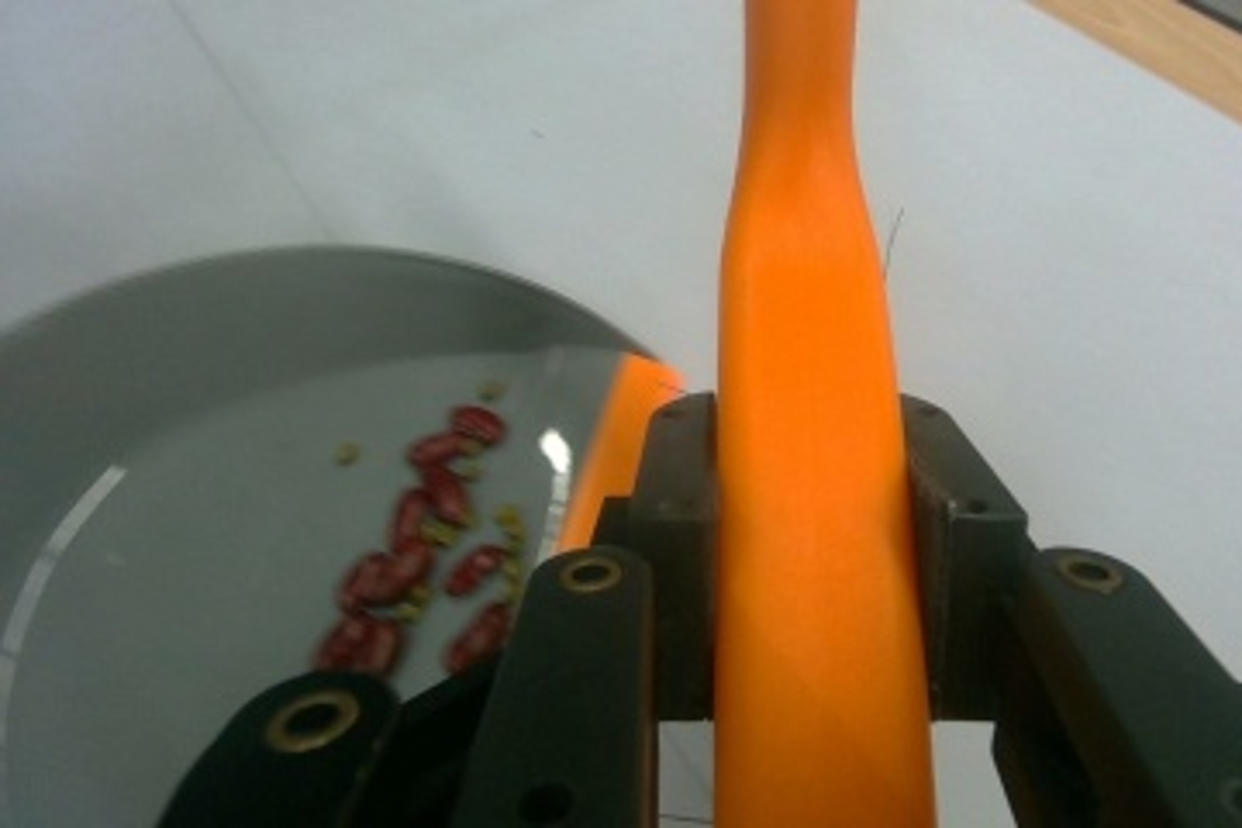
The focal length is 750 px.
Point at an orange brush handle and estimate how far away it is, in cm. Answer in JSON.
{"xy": [822, 674], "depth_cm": 7.5}
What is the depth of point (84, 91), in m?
0.266
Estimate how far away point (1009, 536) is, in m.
0.075
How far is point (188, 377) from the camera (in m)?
0.209
